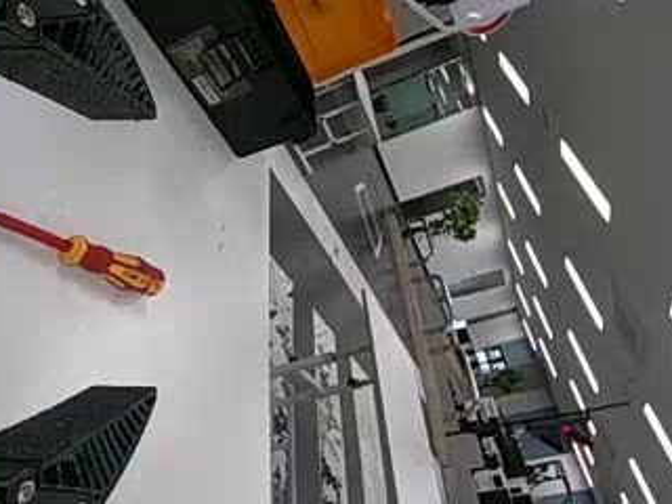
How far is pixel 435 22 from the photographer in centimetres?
127.0

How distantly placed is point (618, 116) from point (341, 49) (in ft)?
13.325

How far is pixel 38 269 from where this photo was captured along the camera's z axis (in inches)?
13.58

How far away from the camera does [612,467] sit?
848.1cm

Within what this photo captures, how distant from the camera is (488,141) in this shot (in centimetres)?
927.3

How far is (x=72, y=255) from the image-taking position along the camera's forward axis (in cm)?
35.8

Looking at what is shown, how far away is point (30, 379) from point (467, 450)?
6.962 meters

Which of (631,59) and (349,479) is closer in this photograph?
(349,479)

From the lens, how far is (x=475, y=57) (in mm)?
8455

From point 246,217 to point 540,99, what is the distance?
247.39 inches

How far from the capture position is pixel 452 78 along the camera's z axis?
8.686 metres

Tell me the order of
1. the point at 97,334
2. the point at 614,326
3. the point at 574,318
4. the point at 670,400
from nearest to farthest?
the point at 97,334 → the point at 670,400 → the point at 614,326 → the point at 574,318

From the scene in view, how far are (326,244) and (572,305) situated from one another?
5.627 metres

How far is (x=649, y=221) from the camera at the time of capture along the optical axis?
4.096 m

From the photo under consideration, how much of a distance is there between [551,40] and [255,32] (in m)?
5.385

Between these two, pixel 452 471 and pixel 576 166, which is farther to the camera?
pixel 452 471

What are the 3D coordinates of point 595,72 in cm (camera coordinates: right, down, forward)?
(236.6, -164.4, 419.0)

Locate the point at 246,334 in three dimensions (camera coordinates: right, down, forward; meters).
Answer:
(-0.124, 0.115, 0.630)

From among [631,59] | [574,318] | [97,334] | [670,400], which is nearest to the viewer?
[97,334]

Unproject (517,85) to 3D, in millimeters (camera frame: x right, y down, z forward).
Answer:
(2648, -2444, 6694)

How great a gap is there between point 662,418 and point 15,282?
6.832 m

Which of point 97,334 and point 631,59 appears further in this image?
point 631,59

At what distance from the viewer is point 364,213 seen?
6817 mm
